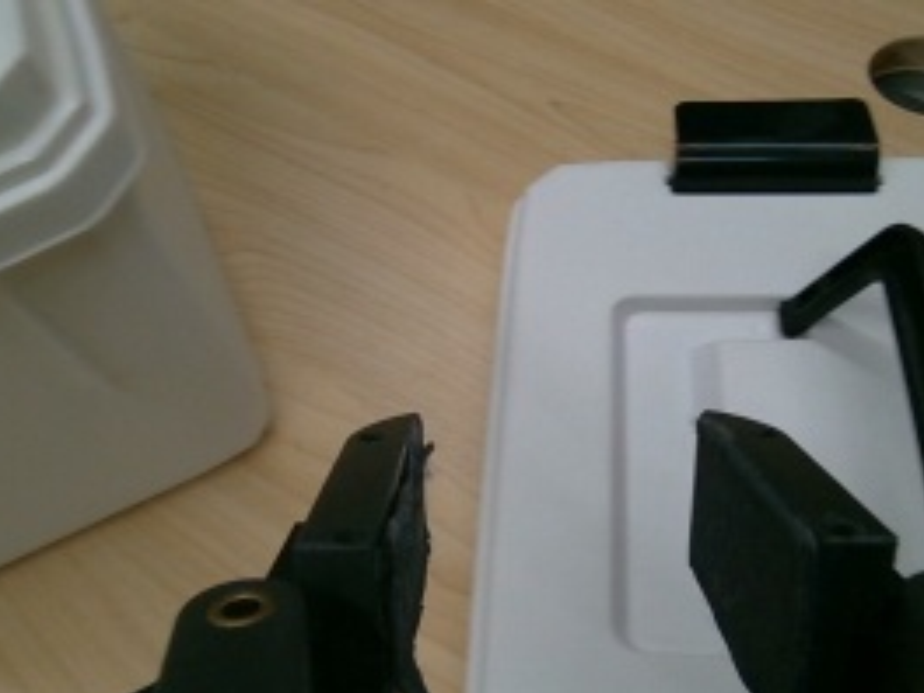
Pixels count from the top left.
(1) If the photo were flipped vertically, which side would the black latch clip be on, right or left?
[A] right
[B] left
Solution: [A] right
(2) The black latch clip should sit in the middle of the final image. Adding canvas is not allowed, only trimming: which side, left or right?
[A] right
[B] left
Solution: [B] left
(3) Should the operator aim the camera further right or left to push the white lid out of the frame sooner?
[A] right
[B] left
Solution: [B] left
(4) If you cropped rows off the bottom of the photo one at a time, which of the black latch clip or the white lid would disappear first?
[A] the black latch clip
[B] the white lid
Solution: [B] the white lid
